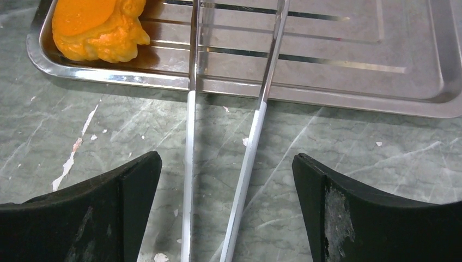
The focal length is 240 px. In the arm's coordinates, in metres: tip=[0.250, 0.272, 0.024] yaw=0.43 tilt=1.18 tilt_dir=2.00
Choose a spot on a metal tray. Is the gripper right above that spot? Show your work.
Metal tray: pixel (369, 57)
Going straight down, the gripper lands at: (227, 164)
Gap right in the image ≈ 0.116 m
Gap up in the image ≈ 0.089 m
Image right, in the arm's axes = (cos(yaw), sin(yaw)) = (cos(0.43), sin(0.43)) = (0.909, 0.417)
Image up, in the arm's axes = (-sin(yaw), cos(yaw)) = (-0.417, 0.909)
Move = gap right * image right + gap up * image up = 0.116 * (0.909, 0.417) + 0.089 * (-0.417, 0.909) = (0.068, 0.129) m
Goal = tip + move = (0.250, 0.272) + (0.068, 0.129) = (0.318, 0.401) m
Length of the move = sqrt(0.068^2 + 0.129^2) = 0.146 m
Lined up (within 0.02 m)? 0.146 >= 0.02, so no
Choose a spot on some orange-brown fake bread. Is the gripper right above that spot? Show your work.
Orange-brown fake bread: pixel (98, 32)
Going straight down, the gripper lands at: (227, 164)
Gap right in the image ≈ -0.088 m
Gap up in the image ≈ 0.083 m
Image right, in the arm's axes = (cos(yaw), sin(yaw)) = (cos(0.43), sin(0.43)) = (0.909, 0.417)
Image up, in the arm's axes = (-sin(yaw), cos(yaw)) = (-0.417, 0.909)
Move = gap right * image right + gap up * image up = -0.088 * (0.909, 0.417) + 0.083 * (-0.417, 0.909) = (-0.115, 0.039) m
Goal = tip + move = (0.250, 0.272) + (-0.115, 0.039) = (0.135, 0.311) m
Length of the move = sqrt((-0.115)^2 + 0.039^2) = 0.121 m
Lined up (within 0.02 m)? 0.121 >= 0.02, so no
